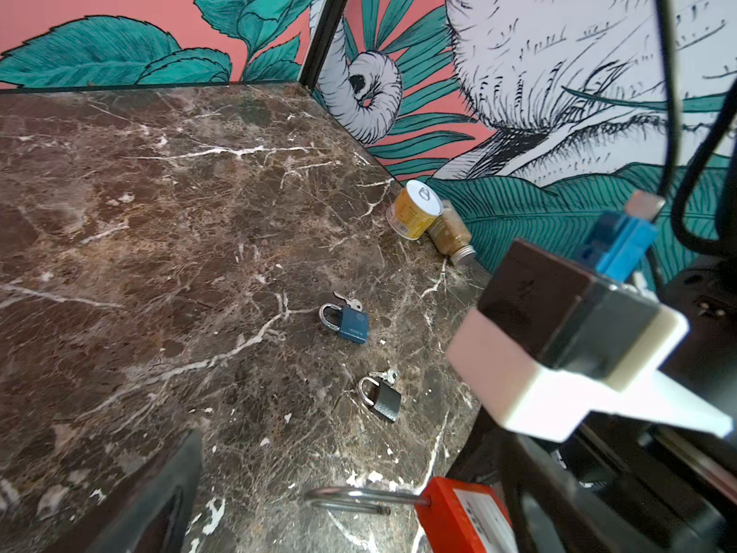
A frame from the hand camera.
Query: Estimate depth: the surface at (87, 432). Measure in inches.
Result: 8.3
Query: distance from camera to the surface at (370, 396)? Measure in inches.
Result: 13.6
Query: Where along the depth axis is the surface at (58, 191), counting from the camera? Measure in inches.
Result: 11.1
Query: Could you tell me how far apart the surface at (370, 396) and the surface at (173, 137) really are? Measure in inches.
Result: 15.9
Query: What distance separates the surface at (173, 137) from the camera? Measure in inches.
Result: 15.6
